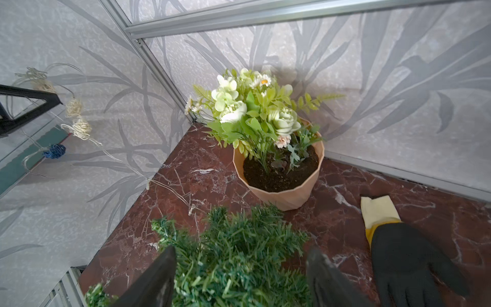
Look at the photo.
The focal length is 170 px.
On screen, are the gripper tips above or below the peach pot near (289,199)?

below

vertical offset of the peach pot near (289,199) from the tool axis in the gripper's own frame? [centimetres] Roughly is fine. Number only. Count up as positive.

-16

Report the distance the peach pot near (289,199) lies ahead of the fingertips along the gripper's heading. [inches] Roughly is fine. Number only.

9

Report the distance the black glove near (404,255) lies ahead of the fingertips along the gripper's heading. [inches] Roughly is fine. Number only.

6

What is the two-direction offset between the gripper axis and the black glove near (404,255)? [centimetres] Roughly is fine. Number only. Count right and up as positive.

+33, -23

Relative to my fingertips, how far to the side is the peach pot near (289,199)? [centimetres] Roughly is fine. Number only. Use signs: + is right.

+10

